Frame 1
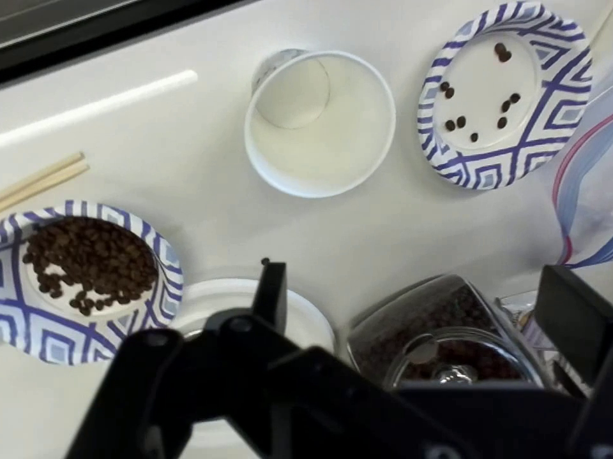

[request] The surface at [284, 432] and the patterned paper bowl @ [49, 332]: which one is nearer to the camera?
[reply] surface at [284, 432]
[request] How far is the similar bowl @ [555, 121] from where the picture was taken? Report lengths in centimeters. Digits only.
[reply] 39.9
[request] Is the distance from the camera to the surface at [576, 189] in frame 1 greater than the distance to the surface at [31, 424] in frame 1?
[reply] no
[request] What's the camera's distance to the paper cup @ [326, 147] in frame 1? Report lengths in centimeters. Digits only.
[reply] 39.8
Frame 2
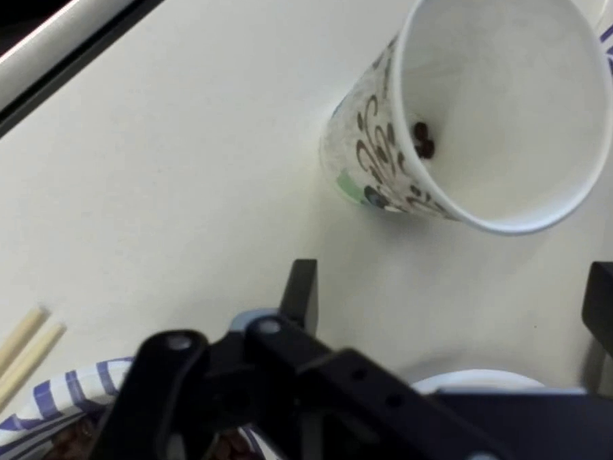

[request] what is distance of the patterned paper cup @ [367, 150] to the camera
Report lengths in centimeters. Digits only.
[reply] 18.0
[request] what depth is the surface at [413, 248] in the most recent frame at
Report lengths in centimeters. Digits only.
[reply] 26.9
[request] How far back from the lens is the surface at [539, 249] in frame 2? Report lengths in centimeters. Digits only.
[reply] 29.3
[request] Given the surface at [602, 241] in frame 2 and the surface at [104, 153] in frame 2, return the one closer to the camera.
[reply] surface at [104, 153] in frame 2
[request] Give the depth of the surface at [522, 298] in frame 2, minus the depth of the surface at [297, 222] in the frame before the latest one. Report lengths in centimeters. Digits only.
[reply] -13.9
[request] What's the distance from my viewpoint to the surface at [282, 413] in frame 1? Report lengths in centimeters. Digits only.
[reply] 9.6
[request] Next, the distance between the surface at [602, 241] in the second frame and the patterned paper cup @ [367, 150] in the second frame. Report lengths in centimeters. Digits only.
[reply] 21.6
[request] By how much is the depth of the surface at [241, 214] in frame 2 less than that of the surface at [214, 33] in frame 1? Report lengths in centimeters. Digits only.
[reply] 9.6
